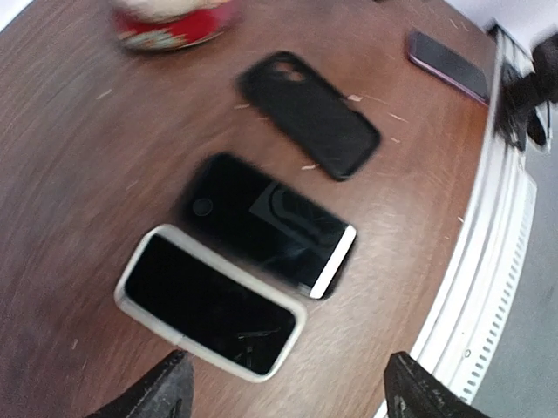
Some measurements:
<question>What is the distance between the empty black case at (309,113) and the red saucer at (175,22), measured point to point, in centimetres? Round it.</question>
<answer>19 cm</answer>
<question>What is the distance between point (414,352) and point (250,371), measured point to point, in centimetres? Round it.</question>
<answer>17 cm</answer>
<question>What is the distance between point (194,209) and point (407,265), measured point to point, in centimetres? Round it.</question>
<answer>21 cm</answer>
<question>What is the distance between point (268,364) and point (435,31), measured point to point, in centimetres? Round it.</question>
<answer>50 cm</answer>
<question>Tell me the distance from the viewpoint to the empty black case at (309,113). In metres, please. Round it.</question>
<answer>0.28 m</answer>
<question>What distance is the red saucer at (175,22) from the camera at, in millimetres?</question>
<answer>270 mm</answer>
